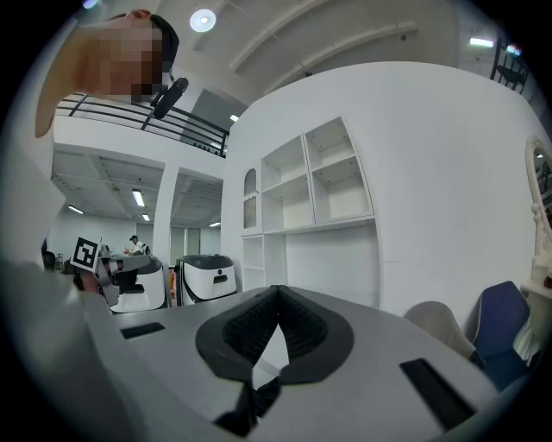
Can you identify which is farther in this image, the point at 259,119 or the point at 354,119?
the point at 259,119

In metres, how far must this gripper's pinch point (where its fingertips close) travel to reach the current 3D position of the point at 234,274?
1.482

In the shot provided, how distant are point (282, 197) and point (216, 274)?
99.8cm

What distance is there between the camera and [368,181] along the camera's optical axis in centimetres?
51.4

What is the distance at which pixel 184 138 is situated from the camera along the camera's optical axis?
1.952 m

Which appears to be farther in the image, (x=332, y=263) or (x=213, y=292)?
(x=213, y=292)

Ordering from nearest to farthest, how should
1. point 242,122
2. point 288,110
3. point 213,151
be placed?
point 288,110 → point 242,122 → point 213,151

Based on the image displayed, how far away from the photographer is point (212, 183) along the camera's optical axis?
2320 millimetres

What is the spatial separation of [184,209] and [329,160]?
14.738 feet

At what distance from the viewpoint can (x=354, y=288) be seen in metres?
0.688

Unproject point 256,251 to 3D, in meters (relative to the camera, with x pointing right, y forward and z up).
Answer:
(-0.192, 1.182, -0.278)

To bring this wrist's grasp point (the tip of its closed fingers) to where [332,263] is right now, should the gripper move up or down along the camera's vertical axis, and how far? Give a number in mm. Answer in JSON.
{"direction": "down", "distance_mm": 227}

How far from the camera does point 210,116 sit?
3.428m

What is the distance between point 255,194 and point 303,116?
0.958 metres

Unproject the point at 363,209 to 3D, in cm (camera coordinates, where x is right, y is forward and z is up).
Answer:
(53.0, 71.3, 7.6)

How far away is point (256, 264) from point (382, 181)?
116.7 centimetres

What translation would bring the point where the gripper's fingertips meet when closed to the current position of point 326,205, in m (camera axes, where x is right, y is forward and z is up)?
(0.324, 0.698, 0.161)

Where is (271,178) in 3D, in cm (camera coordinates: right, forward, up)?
(-5.2, 109.6, 37.8)

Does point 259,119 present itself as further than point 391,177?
Yes

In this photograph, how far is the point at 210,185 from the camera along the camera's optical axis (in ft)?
8.034

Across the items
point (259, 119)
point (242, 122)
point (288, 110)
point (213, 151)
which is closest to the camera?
point (288, 110)

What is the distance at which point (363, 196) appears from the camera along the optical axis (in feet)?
2.351

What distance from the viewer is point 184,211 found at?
3.985m

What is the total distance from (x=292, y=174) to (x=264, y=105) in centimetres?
156.3

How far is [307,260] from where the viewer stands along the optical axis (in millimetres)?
940

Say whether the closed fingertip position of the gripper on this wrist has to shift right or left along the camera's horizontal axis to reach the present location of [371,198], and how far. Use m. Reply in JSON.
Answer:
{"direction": "right", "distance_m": 0.423}

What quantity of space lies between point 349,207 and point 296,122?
41.63 inches
